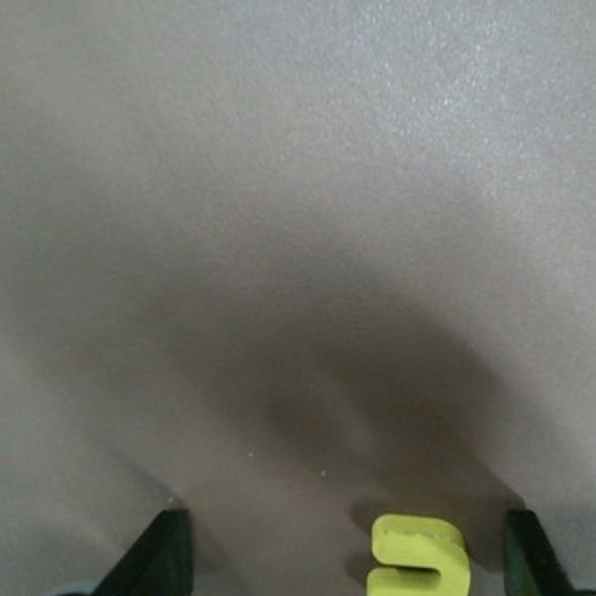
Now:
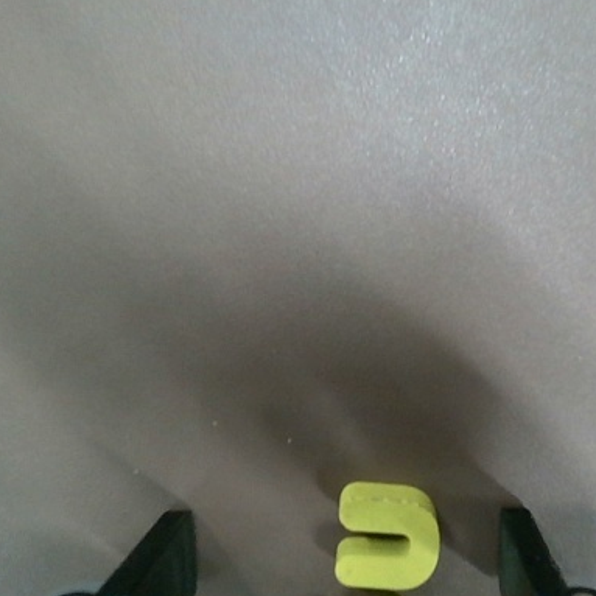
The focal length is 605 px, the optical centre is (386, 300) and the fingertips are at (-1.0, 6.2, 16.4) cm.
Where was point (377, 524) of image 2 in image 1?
[409, 558]
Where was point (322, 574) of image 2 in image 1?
out of view
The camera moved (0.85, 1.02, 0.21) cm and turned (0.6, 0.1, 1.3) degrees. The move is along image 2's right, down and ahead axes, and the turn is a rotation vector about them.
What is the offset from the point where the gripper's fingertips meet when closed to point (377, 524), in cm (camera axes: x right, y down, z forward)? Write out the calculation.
Match in image 1: (409, 558)
Lens distortion: small
Corrected for the turn = (409, 558) rotated by (-0.6, -0.1, -1.3) degrees = (414, 565)
Parallax in y = 565 - 524 = 41 px
Pixels from centre = 565 - 300 = 265 px
Depth = (focal length × move down - pixels from centre × move ahead) / parallax = (605 × 1.02 - 265 × 0.21) / 41 = (617.1 - 55.65) / 41 = 561.45 / 41 = 13.7 cm
Right of the camera = (x - centre x) × depth / focal length = (377 - 386) × 13.7 / 605 = -0.2 cm
Down from the camera = (y - centre y) × depth / focal length = (524 - 300) × 13.7 / 605 = 5.1 cm
Offset = (right, down, depth) - fingertips = (-0.2, 5.1, 13.7) - (-1.0, 6.2, 16.4) = (0.8, -1.1, -2.7) cm
Would the fingertips close on that exact spot? maybe
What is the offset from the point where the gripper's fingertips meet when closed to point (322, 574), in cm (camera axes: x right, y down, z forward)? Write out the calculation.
Match in image 1: out of view, so can't triangulate
Estimated depth ≈ 15.0 cm
Right of the camera = (x - centre x) × depth / focal length = (322 - 386) × 15.0 / 605 = -1.6 cm
Down from the camera = (y - centre y) × depth / focal length = (574 - 300) × 15.0 / 605 = 6.8 cm
Offset = (right, down, depth) - fingertips = (-1.6, 6.8, 15.0) - (-1.0, 6.2, 16.4) = (-0.6, 0.6, -1.4) cm
Would the fingertips close on that exact spot? yes
